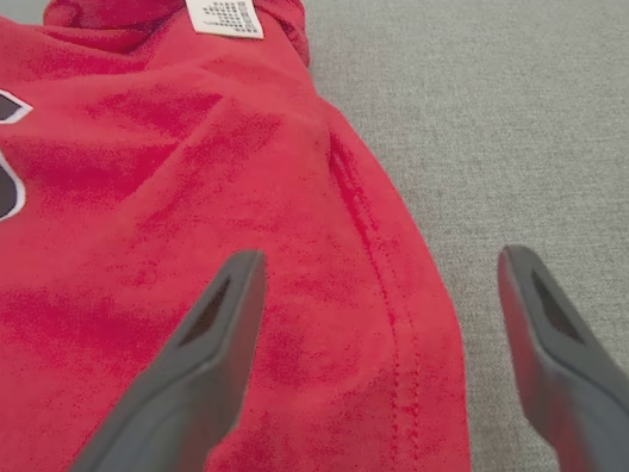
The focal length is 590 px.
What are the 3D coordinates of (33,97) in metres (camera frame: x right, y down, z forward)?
(-0.096, -0.048, 0.217)

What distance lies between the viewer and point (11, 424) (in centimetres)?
15.2

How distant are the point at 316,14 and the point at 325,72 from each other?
0.076 meters

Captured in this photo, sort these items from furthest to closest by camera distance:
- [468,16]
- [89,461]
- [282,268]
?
[468,16] > [282,268] > [89,461]

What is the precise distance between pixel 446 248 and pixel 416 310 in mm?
38

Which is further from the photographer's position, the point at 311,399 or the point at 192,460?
the point at 311,399

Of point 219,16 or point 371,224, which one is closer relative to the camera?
point 371,224

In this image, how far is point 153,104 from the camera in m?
0.203

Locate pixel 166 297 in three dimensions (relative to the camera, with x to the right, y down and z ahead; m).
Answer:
(-0.038, 0.016, 0.160)

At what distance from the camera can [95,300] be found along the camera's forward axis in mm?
163

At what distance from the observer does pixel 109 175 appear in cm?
19.6

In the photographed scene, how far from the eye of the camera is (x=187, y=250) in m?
0.168

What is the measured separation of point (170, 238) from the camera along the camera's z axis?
0.171 m

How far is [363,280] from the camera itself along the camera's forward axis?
164 mm

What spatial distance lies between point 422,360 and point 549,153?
0.116 metres

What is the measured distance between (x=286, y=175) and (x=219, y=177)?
20mm

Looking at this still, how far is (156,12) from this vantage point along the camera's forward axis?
0.255m

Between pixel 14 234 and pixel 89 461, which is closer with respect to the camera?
pixel 89 461

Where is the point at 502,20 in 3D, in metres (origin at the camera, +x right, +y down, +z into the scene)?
(0.105, -0.120, 0.314)

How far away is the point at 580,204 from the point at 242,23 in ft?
0.480

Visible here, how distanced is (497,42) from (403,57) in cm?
5.3

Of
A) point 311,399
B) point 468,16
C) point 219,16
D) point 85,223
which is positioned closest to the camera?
point 311,399

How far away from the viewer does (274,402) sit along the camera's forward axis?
13.8cm
